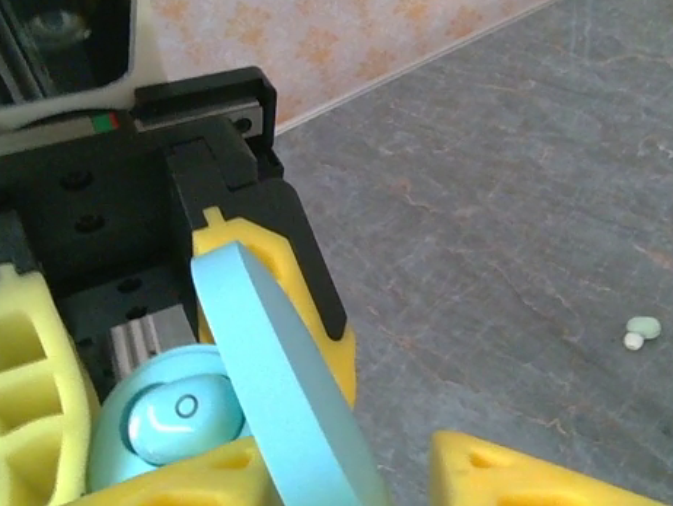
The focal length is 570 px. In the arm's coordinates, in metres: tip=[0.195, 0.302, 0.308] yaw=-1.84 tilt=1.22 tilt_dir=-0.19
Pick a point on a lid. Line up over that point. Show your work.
Lid: pixel (296, 410)
Spot straight below the gripper: (362, 459)
Gap right in the image ≈ -0.003 m
Gap up in the image ≈ -0.003 m
Image right, in the arm's axes = (cos(yaw), sin(yaw)) = (cos(-1.84), sin(-1.84)) = (-0.266, -0.964)
Image up, in the arm's axes = (-sin(yaw), cos(yaw)) = (0.964, -0.266)
Move = gap right × image right + gap up × image up = -0.003 × (-0.266, -0.964) + (-0.003) × (0.964, -0.266) = (-0.002, 0.004) m
Target = tip + move = (0.195, 0.302) + (-0.002, 0.004) = (0.193, 0.306) m
Distance to move = √((-0.002)² + 0.004²) = 0.004 m
Lined up before the move (within 0.02 m)? 0.004 < 0.02, so yes
